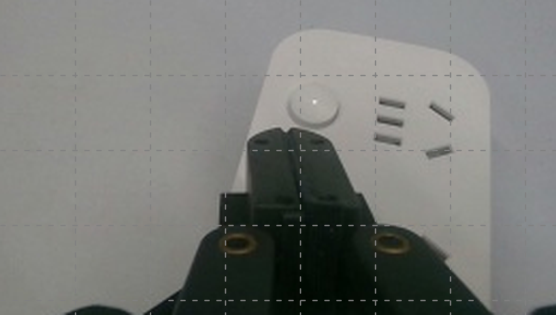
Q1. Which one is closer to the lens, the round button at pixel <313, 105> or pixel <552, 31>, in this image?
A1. The round button at pixel <313, 105>

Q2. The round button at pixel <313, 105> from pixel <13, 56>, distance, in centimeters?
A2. 12.9 cm

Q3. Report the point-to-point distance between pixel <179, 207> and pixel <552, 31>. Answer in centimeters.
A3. 17.2 cm

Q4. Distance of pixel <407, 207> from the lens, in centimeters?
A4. 12.4 cm

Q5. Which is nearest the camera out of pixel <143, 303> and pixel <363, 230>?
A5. Pixel <363, 230>

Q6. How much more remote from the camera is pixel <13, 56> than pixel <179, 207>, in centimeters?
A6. 2.5 cm

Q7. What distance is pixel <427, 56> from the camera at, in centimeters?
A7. 14.8 cm

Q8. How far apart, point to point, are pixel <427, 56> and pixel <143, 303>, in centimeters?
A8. 11.6 cm

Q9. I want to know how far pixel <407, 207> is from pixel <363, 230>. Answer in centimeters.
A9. 5.4 cm

